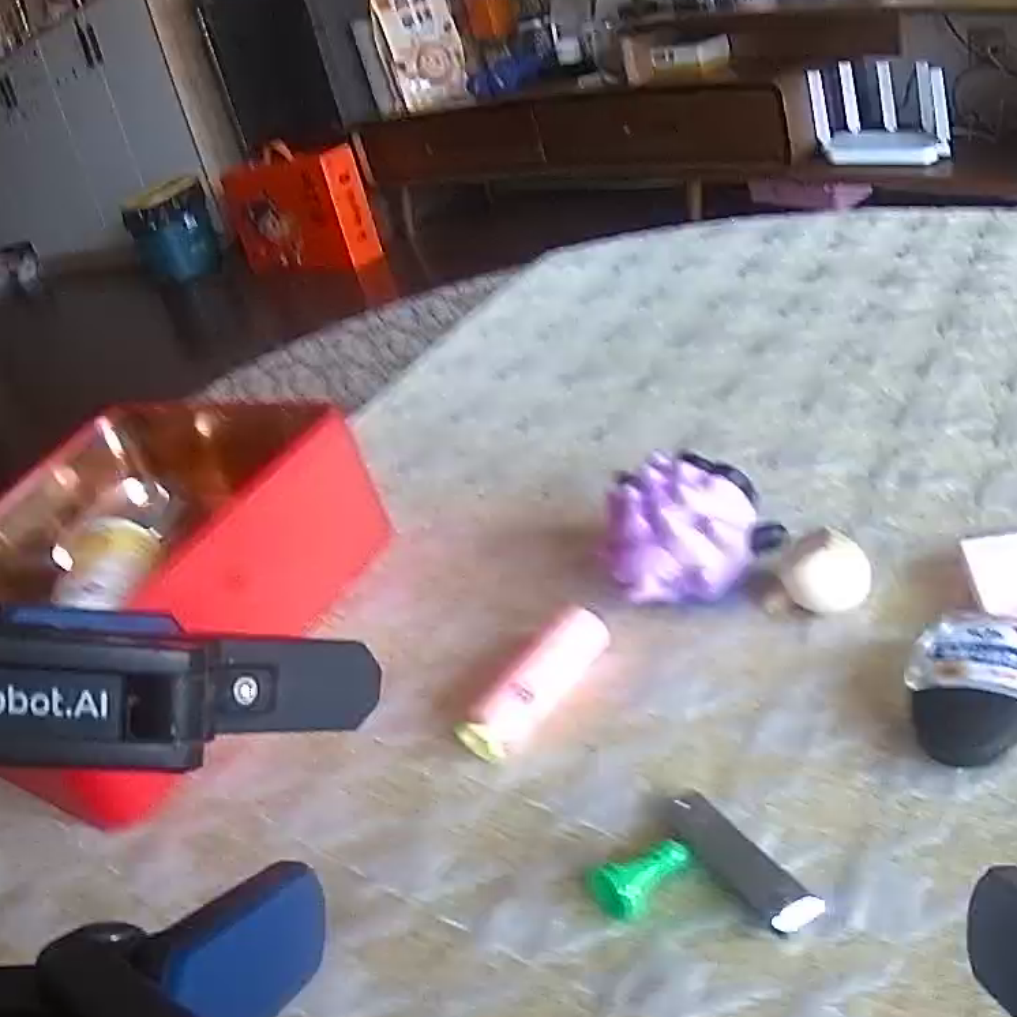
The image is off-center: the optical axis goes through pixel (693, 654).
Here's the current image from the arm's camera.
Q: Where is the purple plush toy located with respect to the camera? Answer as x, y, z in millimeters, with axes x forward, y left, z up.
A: (322, -10, 39)
